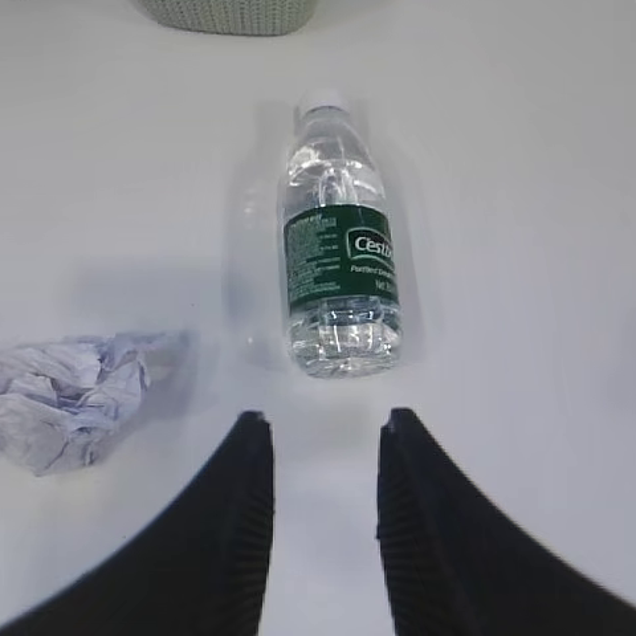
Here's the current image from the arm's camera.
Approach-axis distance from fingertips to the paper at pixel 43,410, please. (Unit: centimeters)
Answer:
15.8
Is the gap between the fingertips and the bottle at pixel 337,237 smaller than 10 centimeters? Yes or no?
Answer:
no
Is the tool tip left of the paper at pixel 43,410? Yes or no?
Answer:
no
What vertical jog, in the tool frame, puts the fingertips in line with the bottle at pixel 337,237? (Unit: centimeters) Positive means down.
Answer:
4.1
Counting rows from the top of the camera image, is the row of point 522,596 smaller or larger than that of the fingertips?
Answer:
larger
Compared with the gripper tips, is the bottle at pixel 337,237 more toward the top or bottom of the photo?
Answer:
top
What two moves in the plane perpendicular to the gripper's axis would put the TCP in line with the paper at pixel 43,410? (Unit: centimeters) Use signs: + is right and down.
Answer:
-12.8, 10.2
